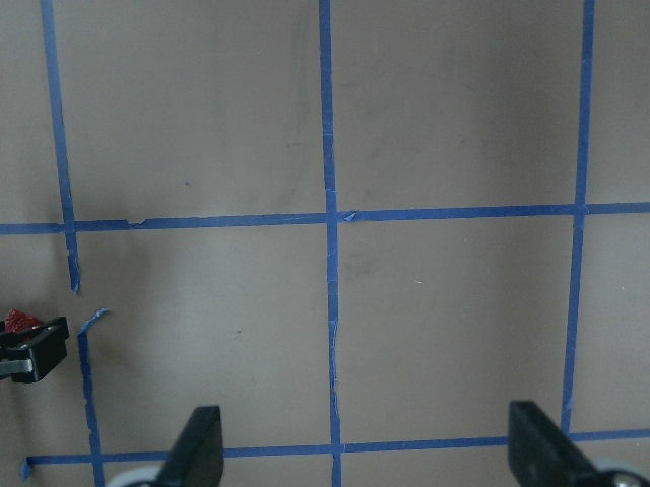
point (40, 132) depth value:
42.3cm
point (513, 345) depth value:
46.6cm
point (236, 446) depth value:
47.6cm
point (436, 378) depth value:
47.0cm
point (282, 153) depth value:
43.1cm
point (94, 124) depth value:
42.3cm
